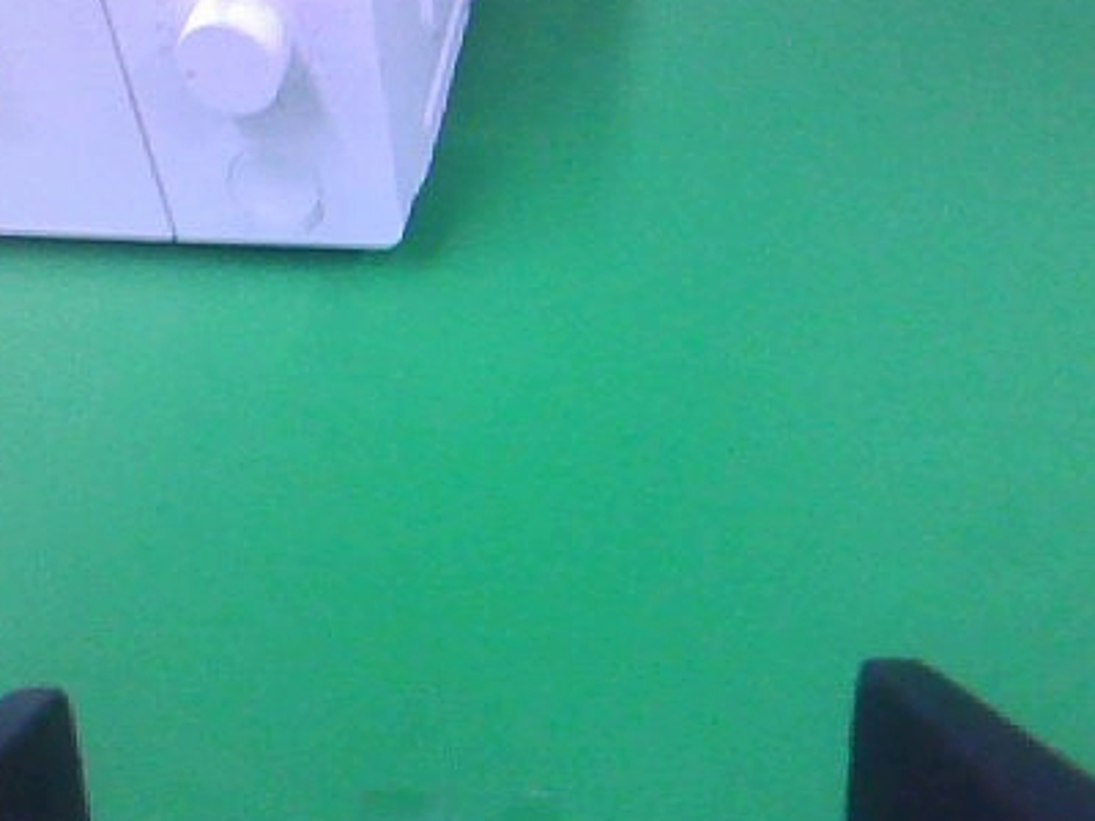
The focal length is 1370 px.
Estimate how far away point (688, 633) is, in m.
0.42
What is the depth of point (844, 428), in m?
0.47
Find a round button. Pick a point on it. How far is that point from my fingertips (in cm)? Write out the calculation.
Where the fingertips would meet: at (443, 769), depth ≈ 12.0 cm
Round button: at (231, 50), depth ≈ 44.2 cm
Ahead = object depth - fingertip depth = 44.2 - 12.0 = 32.2 cm
Right of the fingertips ≈ -6.8 cm
Down from the fingertips ≈ -14.8 cm
Total distance = √(ahead² + right² + down²) = √(32.2² + (-6.8)² + (-14.8)²) = 36.1 cm
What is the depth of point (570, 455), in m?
0.47
